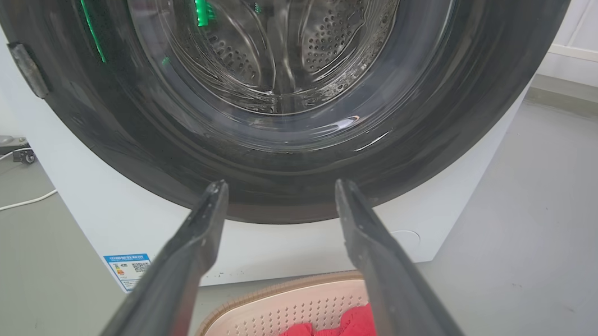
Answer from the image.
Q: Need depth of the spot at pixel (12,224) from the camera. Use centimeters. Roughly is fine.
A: 65cm
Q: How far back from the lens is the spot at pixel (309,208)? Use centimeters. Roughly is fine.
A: 36cm
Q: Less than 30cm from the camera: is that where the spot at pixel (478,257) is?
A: no
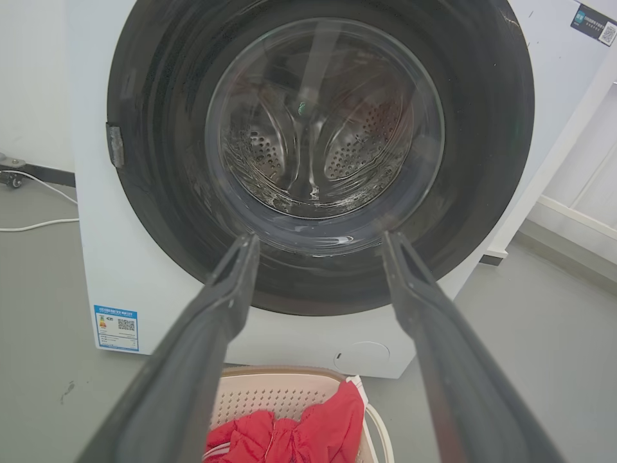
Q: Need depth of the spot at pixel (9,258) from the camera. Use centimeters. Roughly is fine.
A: 76cm
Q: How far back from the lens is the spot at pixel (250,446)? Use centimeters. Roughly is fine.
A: 49cm
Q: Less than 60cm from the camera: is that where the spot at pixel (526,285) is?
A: no
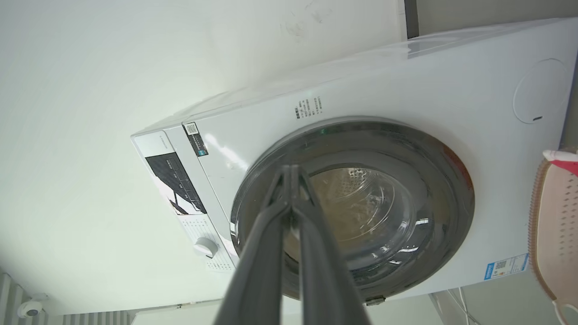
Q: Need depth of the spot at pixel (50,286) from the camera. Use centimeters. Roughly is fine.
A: 168cm
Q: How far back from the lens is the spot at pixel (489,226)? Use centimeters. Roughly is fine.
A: 49cm
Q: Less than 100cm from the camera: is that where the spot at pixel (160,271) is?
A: no
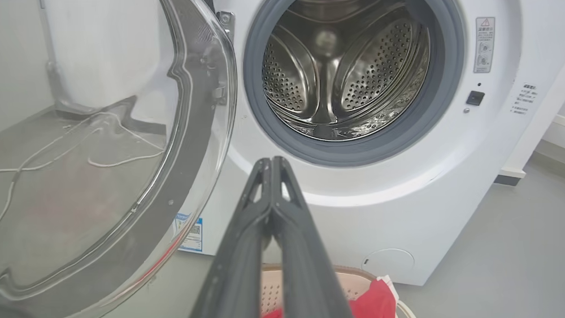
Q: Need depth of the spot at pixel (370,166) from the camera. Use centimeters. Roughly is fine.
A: 52cm
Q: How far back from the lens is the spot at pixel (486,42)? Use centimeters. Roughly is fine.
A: 40cm
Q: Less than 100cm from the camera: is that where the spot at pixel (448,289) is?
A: yes
